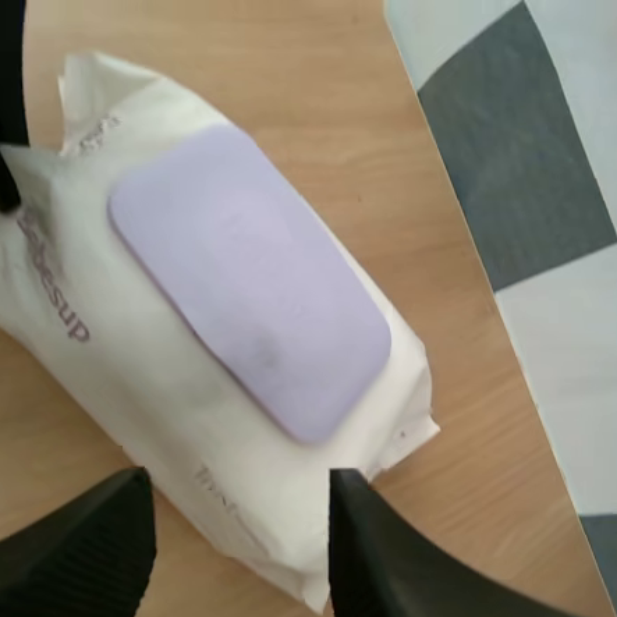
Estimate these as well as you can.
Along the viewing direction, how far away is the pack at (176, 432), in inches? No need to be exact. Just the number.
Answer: 7
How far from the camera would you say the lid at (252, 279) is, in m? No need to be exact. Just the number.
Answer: 0.19
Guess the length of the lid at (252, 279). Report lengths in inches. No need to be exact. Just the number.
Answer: 4
